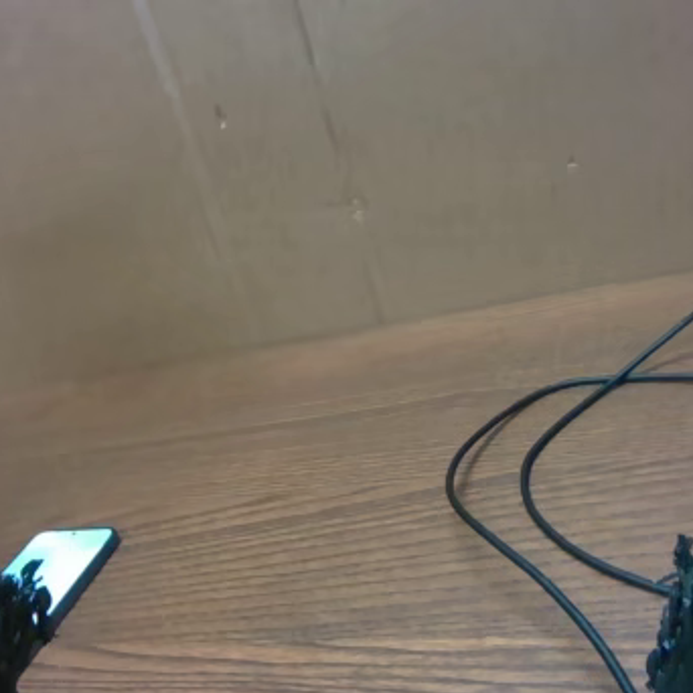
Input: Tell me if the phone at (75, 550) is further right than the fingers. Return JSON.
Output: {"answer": false}
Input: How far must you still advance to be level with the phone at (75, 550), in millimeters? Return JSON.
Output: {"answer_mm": 278}
